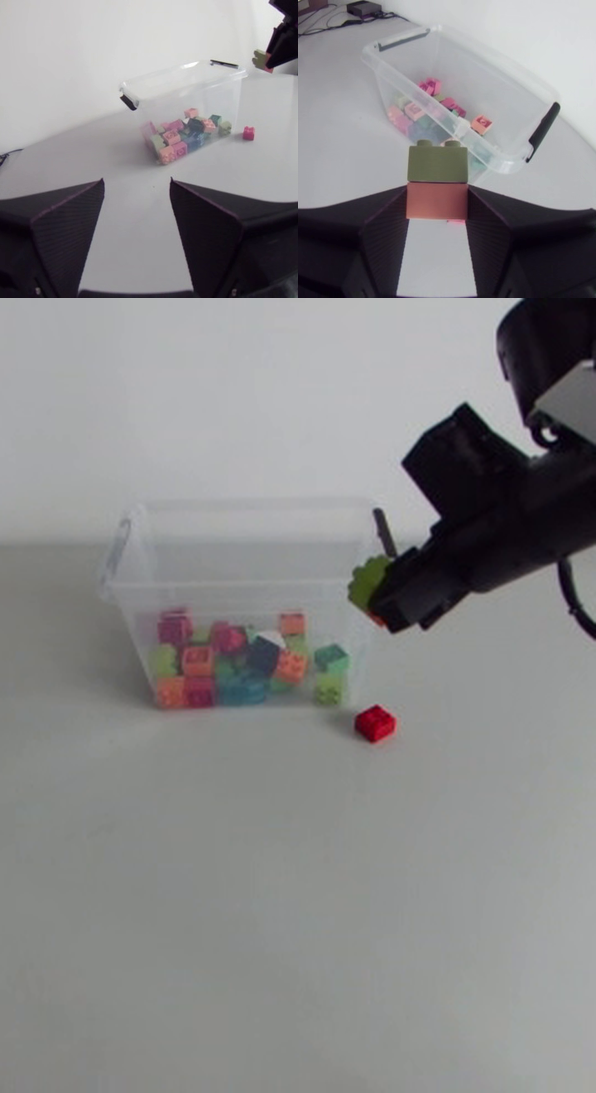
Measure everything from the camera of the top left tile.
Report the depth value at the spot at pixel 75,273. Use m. Around 0.065 m.
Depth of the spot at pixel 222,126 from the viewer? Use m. Around 0.445 m.
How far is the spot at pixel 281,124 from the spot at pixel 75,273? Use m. Around 0.597 m.
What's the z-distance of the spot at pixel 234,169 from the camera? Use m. Around 0.381 m.
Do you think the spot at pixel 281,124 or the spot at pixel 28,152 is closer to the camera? The spot at pixel 281,124.
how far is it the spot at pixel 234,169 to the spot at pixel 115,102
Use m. Around 0.540 m.
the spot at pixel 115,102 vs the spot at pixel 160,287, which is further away The spot at pixel 115,102.
